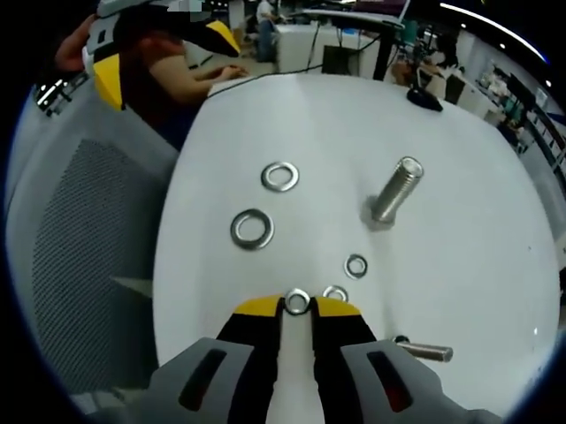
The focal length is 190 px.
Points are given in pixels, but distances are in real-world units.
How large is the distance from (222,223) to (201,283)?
5.4 cm

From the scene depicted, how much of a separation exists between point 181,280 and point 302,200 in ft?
0.405

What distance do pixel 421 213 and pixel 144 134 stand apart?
31.4 cm

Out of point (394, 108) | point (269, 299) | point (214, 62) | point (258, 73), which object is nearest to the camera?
point (269, 299)

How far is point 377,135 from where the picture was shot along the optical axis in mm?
213

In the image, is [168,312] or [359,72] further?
[359,72]

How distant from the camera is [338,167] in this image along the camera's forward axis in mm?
182

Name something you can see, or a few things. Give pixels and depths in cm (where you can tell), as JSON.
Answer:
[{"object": "large upright bolt", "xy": [393, 189], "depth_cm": 11.2}, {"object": "small bright steel ring washer", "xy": [298, 301]}]

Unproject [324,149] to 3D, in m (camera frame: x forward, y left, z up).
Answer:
(0.195, -0.038, 0.073)

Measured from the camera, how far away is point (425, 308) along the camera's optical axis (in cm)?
11.1

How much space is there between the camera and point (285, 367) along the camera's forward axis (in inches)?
3.85

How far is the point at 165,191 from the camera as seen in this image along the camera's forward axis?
206 millimetres

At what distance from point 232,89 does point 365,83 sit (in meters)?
0.286

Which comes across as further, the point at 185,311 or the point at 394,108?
the point at 394,108

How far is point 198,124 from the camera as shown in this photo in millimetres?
232

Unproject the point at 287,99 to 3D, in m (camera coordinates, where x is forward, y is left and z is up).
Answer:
(0.258, 0.002, 0.186)

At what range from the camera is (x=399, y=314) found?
11.3 cm

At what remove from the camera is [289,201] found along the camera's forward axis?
162 millimetres
